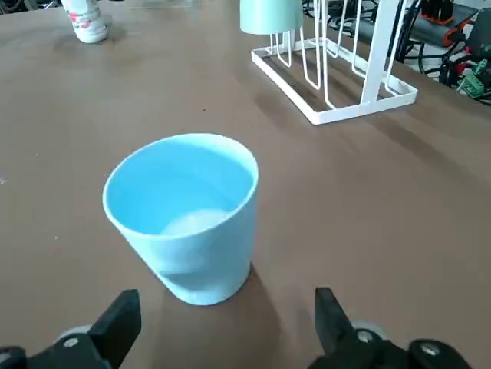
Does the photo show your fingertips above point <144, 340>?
Yes.
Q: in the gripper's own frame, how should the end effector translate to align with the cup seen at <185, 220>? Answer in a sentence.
To point right at the cup seen at <185, 220>, I need to shift 0.033 m left and 0.026 m up.
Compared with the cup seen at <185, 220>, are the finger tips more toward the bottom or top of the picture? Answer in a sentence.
The finger tips are closer to the bottom edge than the cup seen at <185, 220>.
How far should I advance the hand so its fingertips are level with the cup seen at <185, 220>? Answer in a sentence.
Looking down the gripper's axis, the fingertips are behind the cup seen at <185, 220> by 0.047 m.
